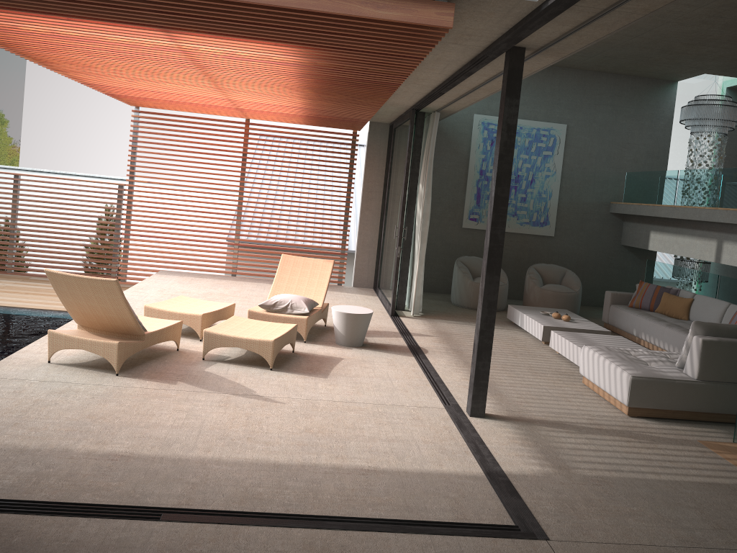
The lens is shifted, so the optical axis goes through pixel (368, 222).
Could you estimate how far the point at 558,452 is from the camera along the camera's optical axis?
14.9 ft

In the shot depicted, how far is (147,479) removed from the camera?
3.57 metres

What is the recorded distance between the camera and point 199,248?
1631 cm

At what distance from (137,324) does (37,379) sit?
85 cm

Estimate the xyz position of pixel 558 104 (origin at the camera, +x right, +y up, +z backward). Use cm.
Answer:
(346, 215, -1156)

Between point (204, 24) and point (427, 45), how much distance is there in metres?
1.58

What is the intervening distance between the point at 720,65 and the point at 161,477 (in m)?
10.3

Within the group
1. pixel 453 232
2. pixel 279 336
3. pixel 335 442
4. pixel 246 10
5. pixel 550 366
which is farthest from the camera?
pixel 453 232

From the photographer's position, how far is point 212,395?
504 centimetres

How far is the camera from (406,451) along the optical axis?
4.32m

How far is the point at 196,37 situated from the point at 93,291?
2.24 meters

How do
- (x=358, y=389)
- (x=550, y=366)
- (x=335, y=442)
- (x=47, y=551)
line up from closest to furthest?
(x=47, y=551)
(x=335, y=442)
(x=358, y=389)
(x=550, y=366)

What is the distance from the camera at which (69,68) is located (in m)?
7.20

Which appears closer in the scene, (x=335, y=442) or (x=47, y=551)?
(x=47, y=551)

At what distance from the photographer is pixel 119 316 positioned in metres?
5.42

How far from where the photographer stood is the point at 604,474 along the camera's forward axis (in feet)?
13.9

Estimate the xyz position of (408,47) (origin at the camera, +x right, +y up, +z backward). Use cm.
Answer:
(28, 125, -454)

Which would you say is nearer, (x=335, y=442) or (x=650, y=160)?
(x=335, y=442)

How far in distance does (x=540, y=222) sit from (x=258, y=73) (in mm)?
6963

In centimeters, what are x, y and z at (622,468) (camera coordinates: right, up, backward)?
(175, -168, -436)

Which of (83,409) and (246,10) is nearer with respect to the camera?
(246,10)

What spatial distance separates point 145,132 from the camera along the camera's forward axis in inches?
433

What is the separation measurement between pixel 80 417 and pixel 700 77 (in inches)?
461
